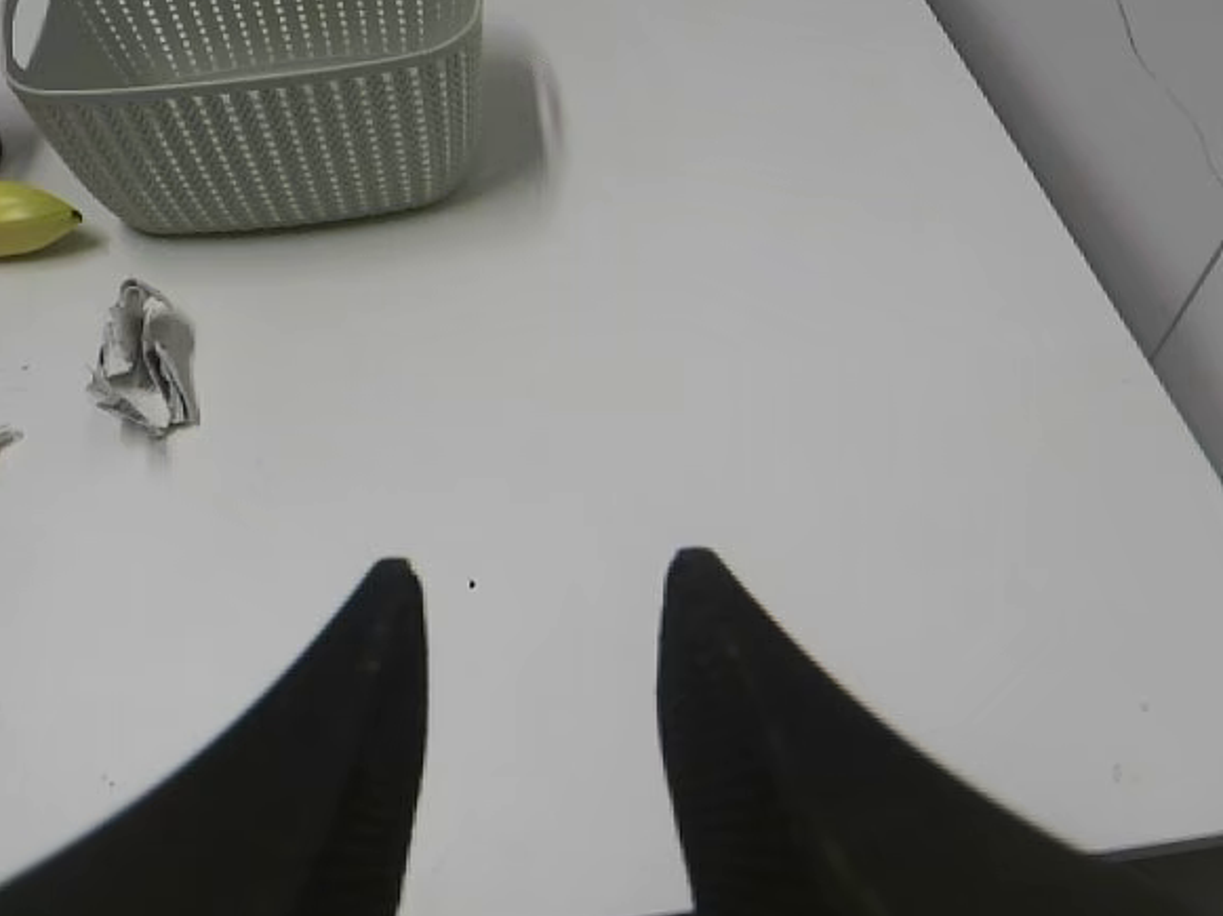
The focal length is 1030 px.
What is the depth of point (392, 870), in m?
0.103
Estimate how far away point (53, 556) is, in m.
0.390
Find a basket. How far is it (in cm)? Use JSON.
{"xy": [253, 100], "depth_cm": 42.2}
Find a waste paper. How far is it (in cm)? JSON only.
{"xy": [146, 352], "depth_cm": 43.1}
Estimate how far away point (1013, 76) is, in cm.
53.4
